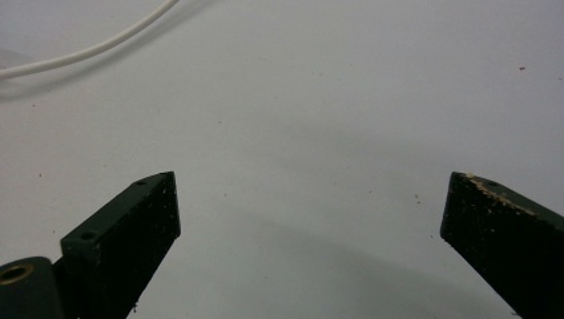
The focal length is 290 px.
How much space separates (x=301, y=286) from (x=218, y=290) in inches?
1.41

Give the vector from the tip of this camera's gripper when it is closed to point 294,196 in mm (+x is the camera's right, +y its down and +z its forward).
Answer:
(-2, 13, 38)

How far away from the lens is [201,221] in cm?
14.6

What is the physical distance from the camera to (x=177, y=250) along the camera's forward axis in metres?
0.137

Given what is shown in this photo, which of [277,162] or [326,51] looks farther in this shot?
[326,51]

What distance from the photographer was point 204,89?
0.674 feet

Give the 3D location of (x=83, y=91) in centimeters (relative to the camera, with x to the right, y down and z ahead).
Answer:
(-14.8, -5.1, 21.4)

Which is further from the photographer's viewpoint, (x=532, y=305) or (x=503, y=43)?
(x=503, y=43)

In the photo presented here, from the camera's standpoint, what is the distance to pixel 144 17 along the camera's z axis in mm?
251

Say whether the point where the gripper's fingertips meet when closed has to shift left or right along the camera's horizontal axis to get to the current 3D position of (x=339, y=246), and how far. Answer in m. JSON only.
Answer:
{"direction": "right", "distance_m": 0.018}

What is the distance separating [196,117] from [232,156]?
4.3cm

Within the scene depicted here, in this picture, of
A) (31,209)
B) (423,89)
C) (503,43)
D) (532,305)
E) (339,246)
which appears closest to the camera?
(532,305)

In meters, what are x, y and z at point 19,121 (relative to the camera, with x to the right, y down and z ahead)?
(-0.182, -0.026, 0.199)

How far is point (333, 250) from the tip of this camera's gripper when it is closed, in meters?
0.043

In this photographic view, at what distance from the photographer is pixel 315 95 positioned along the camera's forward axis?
19.5 centimetres

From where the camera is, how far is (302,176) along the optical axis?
15.8 centimetres

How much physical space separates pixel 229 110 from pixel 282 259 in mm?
104

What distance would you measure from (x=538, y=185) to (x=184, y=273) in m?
0.178

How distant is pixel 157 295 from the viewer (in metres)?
0.126

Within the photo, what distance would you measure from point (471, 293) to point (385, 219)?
4.4cm

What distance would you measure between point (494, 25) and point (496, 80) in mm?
71

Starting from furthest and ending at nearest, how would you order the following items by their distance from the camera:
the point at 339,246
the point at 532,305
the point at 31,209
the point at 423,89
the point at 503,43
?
1. the point at 503,43
2. the point at 423,89
3. the point at 31,209
4. the point at 339,246
5. the point at 532,305

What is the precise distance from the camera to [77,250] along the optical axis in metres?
0.056

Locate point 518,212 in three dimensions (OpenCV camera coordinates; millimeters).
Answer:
(56, 13, 68)

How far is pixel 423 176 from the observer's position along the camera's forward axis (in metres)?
0.153

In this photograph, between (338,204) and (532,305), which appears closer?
(532,305)

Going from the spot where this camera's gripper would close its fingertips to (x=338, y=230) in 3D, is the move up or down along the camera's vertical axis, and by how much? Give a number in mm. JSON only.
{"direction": "down", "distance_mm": 28}
